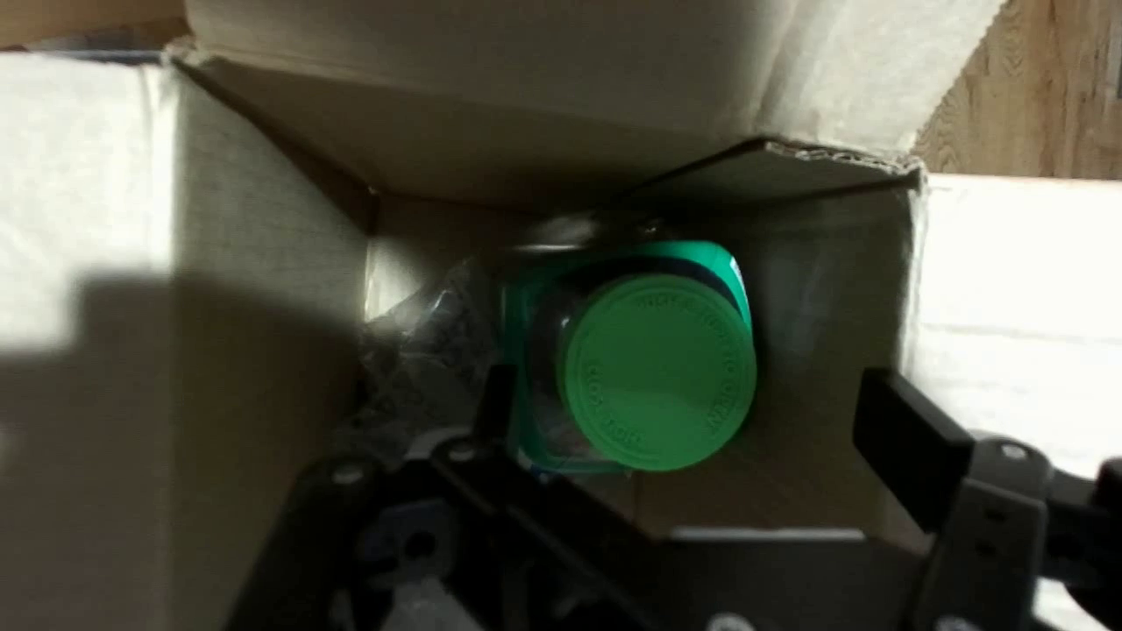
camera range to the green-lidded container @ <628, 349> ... 0.183 metres
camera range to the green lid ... 0.186 metres
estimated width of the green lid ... 0.058 metres
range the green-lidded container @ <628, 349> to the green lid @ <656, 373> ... 0.011 metres
